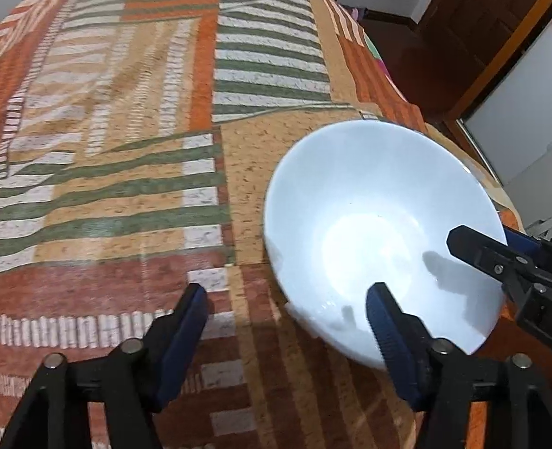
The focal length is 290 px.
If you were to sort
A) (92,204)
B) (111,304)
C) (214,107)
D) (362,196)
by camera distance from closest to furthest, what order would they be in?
1. (111,304)
2. (92,204)
3. (362,196)
4. (214,107)

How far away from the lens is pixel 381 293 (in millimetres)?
102

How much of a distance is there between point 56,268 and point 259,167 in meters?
0.139

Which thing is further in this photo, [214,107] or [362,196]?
[214,107]

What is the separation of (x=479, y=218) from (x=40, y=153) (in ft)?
1.075

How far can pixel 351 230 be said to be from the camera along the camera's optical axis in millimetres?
178

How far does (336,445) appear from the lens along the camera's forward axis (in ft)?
0.361

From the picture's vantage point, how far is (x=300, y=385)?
0.126 m

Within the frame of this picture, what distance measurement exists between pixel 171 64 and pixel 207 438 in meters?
0.283

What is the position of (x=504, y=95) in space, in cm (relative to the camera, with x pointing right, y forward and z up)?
(91.9, 82.0, 51.3)

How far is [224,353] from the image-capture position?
0.422 ft

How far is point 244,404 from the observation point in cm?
11.7

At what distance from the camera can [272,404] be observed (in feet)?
0.389

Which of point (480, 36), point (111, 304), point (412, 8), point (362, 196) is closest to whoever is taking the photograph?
point (111, 304)

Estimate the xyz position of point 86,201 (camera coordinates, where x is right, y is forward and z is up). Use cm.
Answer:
(-11.6, 15.2, 1.3)

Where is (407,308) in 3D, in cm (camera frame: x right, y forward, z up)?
(7.9, 15.8, -5.1)

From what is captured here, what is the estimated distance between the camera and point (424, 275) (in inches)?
6.59

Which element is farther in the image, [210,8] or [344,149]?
[210,8]

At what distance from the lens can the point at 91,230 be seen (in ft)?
0.472

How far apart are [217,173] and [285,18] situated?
9.36 inches

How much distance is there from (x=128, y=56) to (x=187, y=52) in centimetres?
6.0

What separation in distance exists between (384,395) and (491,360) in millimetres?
81
